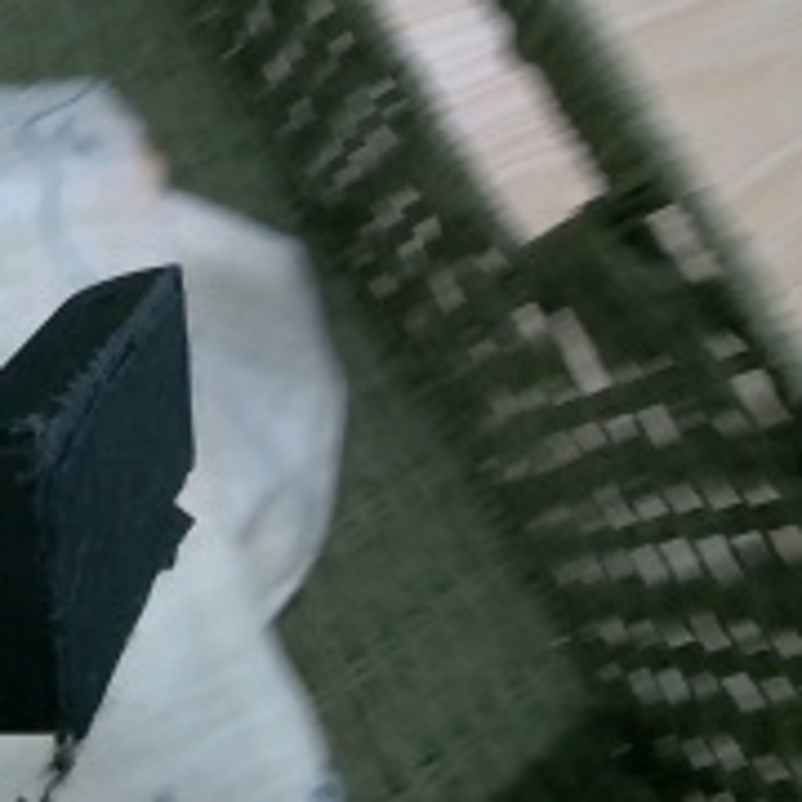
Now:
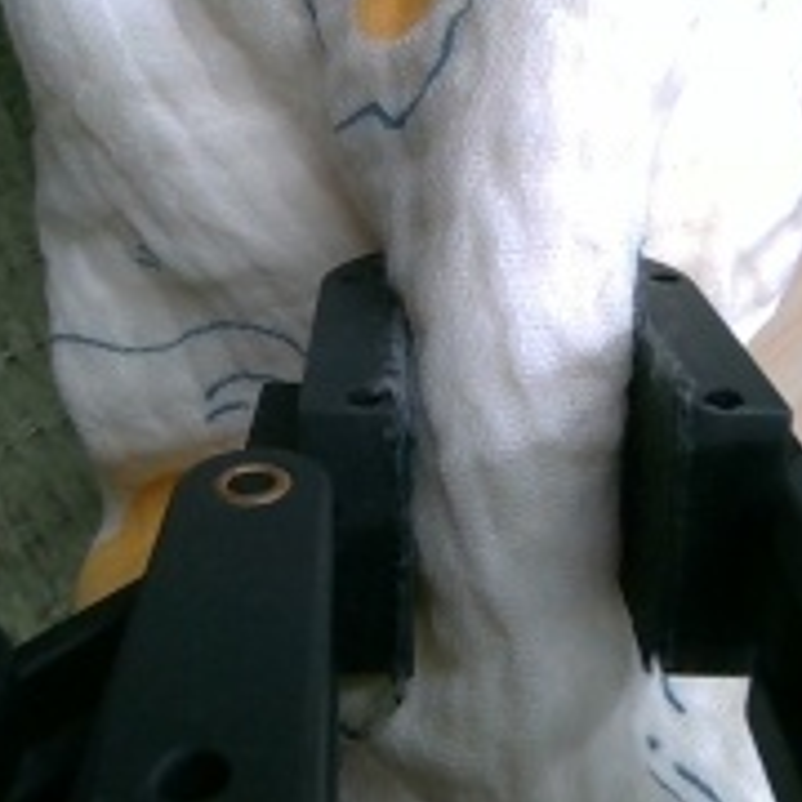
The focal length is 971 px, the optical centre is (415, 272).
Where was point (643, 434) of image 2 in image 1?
on the gripper
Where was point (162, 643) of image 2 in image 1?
on the gripper
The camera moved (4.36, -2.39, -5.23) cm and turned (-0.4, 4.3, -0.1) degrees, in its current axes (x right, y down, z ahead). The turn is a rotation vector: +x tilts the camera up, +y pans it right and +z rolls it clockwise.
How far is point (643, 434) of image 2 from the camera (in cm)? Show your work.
Same point in image 1: it moves with the camera, so can't triangulate
Depth by eye ~ 8.5 cm
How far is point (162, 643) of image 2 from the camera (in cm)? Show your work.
Same point in image 1: it moves with the camera, so can't triangulate
Depth by eye ~ 5.6 cm
